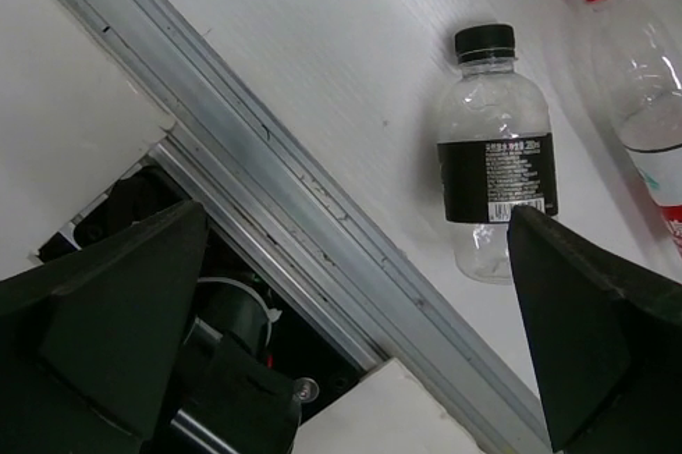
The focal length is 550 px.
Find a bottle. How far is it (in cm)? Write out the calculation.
Pixel: (493, 135)
Opposite edges: (481, 25), (510, 274)
Size in the image = sqrt((510 - 481)**2 + (274 - 25)**2) = 251 px
Real size ~ 13.1 cm
Depth = focal length * real size / size in the image = 550 * 13.1 / 251 = 28.7 cm
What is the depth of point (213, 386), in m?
0.226
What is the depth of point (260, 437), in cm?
22.9
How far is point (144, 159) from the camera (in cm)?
32.6
